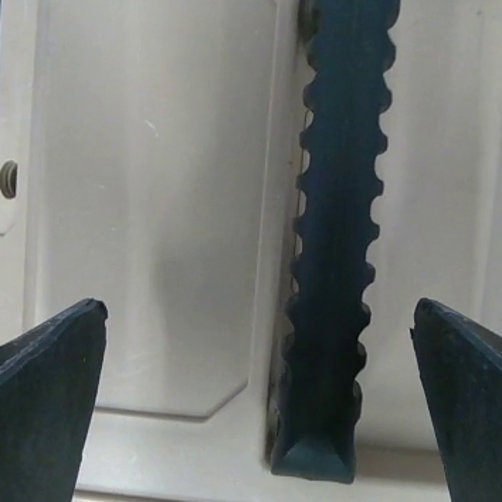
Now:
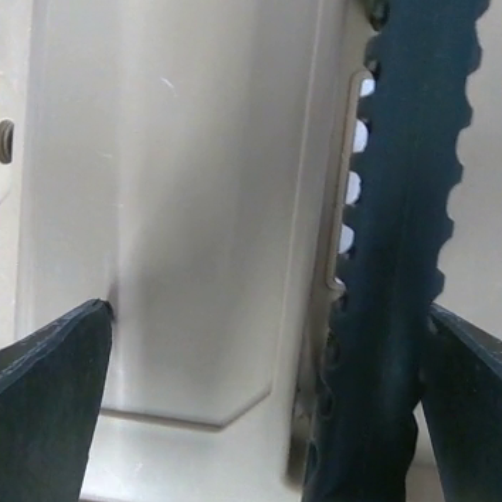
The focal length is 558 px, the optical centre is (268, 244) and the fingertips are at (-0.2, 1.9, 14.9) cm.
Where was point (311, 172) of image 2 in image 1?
[273, 191]
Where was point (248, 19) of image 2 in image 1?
[216, 69]
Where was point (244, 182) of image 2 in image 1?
[215, 205]
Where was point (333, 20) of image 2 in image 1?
[286, 67]
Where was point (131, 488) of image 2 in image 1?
[128, 477]
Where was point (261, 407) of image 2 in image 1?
[239, 399]
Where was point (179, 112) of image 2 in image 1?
[160, 148]
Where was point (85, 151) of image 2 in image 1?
[81, 184]
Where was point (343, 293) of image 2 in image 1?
[298, 288]
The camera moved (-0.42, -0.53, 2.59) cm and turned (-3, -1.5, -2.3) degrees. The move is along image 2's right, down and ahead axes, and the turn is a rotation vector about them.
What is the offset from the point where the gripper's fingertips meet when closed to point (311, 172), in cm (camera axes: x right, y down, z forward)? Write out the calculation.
In image 1: (273, 191)
Lens distortion: small
With the camera's turn undone = (273, 191) rotated by (3, 1.5, 2.3) degrees = (290, 162)
Shift in x = 290 - 311 = -21 px
Pixels from centre = 290 - 268 = 22 px
Depth = (focal length × move right - pixels from centre × move ahead) / shift = (558 × (-0.42) - 22 × 2.59) / (-21) = (-234.36 - 56.98) / (-21) = -291.34 / (-21) = 13.9 cm
Right of the camera = (x - centre x) × depth / focal length = (311 - 268) × 13.9 / 558 = 1.1 cm
Down from the camera = (y - centre y) × depth / focal length = (172 - 244) × 13.9 / 558 = -1.8 cm
Offset = (right, down, depth) - fingertips = (1.1, -1.8, 13.9) - (-0.2, 1.9, 14.9) = (1.3, -3.7, -1.0) cm
Between the fingers? no
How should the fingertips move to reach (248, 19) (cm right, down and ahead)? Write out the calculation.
In image 1: (216, 69)
Lens distortion: small, but there's too little parallax to triangulate reliably
Depth by eye ≈ 13.9 cm
Right of the camera = (x - centre x) × depth / focal length = (248 - 268) × 13.9 / 558 = -0.5 cm
Down from the camera = (y - centre y) × depth / focal length = (19 - 244) × 13.9 / 558 = -5.6 cm
Offset = (right, down, depth) - fingertips = (-0.5, -5.6, 13.9) - (-0.2, 1.9, 14.9) = (-0.3, -7.5, -1.0) cm
Between the fingers? no
